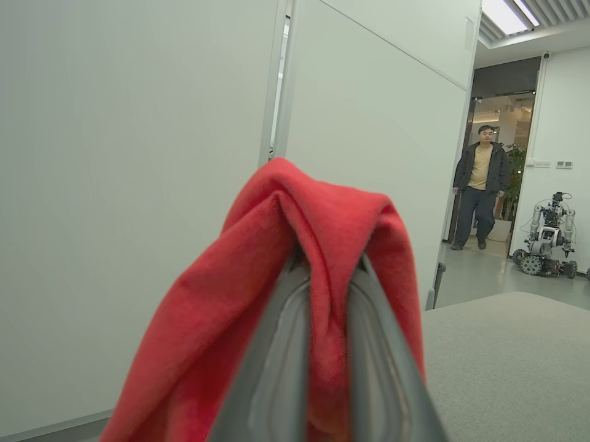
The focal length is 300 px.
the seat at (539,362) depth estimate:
604 millimeters
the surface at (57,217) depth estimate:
635 millimeters
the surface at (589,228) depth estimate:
3010 millimeters
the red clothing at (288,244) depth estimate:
85 millimeters
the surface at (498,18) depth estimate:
3073 millimeters
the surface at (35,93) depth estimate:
573 millimeters
